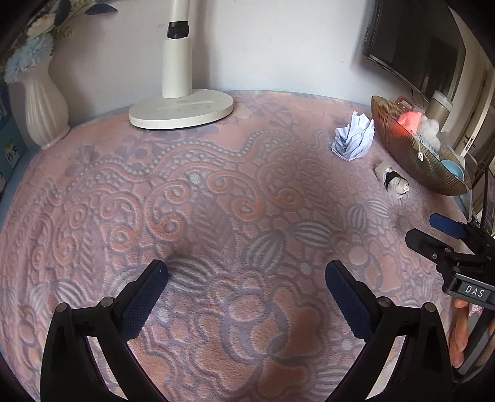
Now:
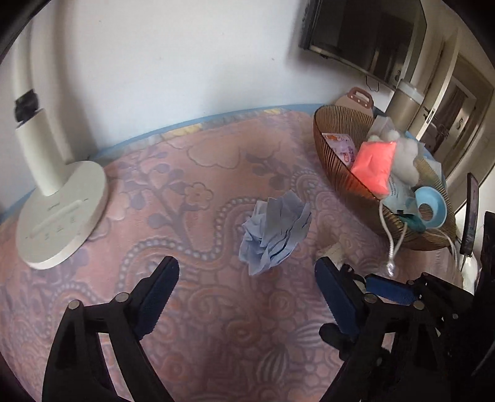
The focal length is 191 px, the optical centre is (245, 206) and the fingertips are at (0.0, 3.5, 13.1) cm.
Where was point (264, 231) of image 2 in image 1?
[349, 131]
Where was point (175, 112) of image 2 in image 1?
[272, 81]
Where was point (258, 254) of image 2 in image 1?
[343, 148]
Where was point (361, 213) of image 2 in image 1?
[403, 156]
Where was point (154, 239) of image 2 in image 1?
[275, 130]
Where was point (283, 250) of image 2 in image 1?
[359, 146]
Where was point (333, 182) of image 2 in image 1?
[384, 135]
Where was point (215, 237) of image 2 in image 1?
[314, 140]
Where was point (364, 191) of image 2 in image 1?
[404, 132]
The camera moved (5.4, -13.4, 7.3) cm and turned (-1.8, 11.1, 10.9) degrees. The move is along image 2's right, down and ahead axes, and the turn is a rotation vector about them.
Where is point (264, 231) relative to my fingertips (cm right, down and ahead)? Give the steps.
Match in image 1: (349, 131)
Lens distortion: too large to triangulate
Depth ≈ 13.3 cm
Right of the camera = (x − centre x) × depth / focal length = (264 − 245) × 13.3 / 191 = 1.3 cm
Down from the camera = (y − centre y) × depth / focal length = (231 − 206) × 13.3 / 191 = 1.7 cm
From the fingertips = (right, down, depth) − fingertips = (1.3, 1.7, 13.3) − (0.0, 3.5, 13.1) = (1.3, -1.8, 0.2) cm
Between the fingers? maybe
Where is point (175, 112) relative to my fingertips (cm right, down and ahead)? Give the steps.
Match in image 1: (272, 81)
Lens distortion: too large to triangulate
Depth ≈ 27.2 cm
Right of the camera ≈ -11.5 cm
Down from the camera ≈ -15.6 cm
From the fingertips = (right, down, depth) − fingertips = (-11.5, -15.6, 27.2) − (0.0, 3.5, 13.1) = (-11.5, -19.1, 14.1) cm
Between the fingers? no
